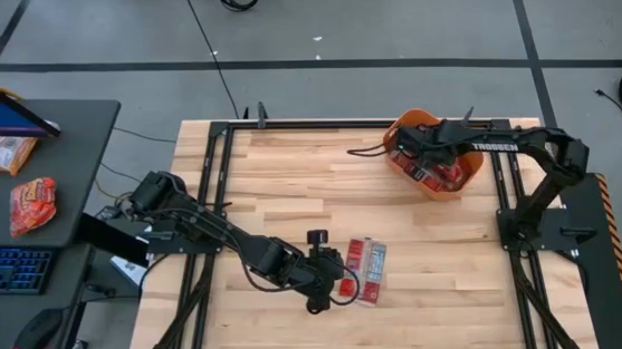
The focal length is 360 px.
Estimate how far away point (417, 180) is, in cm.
97.3
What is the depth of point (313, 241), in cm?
83.0
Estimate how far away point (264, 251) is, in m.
0.674
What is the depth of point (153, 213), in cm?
64.3
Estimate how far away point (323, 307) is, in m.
0.783
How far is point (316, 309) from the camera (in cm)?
78.8
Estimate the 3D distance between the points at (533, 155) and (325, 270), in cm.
48.6
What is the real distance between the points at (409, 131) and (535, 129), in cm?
27.1
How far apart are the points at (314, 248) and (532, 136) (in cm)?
52.3
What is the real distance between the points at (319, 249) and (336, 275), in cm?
10.2
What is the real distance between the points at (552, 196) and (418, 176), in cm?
32.6
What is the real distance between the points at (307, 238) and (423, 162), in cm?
37.4
